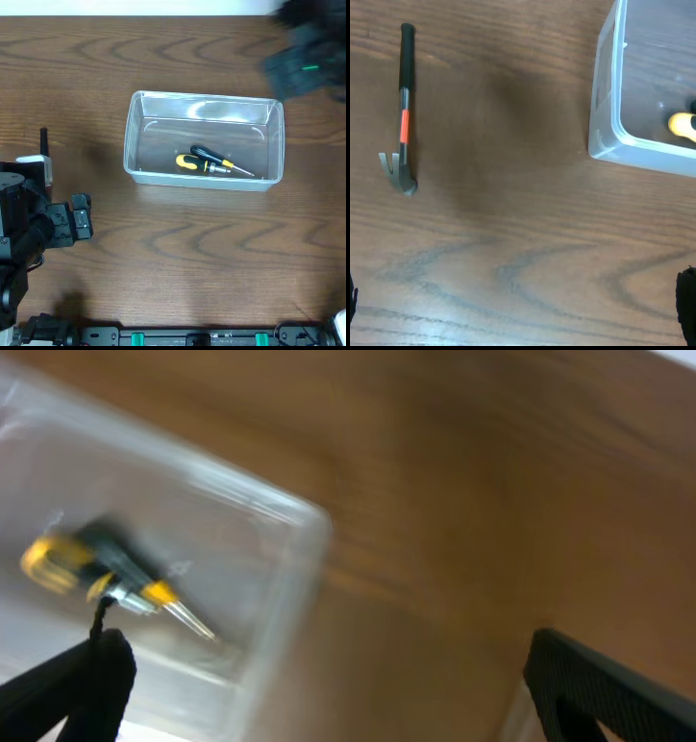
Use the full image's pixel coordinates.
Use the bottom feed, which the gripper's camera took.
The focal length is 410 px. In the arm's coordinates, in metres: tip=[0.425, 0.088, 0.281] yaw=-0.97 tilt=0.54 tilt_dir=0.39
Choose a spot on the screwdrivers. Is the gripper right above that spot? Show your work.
Screwdrivers: pixel (104, 571)
Spot straight below the gripper: (287, 580)
Error right in the picture ≈ -0.162 m
Error up in the picture ≈ 0.007 m
Picture right, in the arm's axes = (cos(yaw), sin(yaw)) = (cos(-0.97), sin(-0.97)) = (0.565, -0.825)
Picture up, in the arm's axes = (-sin(yaw), cos(yaw)) = (0.825, 0.565)
Move = error right · picture right + error up · picture up = -0.162 · (0.565, -0.825) + 0.007 · (0.825, 0.565) = (-0.086, 0.138) m
Goal = tip + move = (0.425, 0.088) + (-0.086, 0.138) = (0.339, 0.226) m
Distance to move = √((-0.086)² + 0.138²) = 0.163 m
Lined up (within 0.02 m)? 0.163 ≥ 0.02, so no
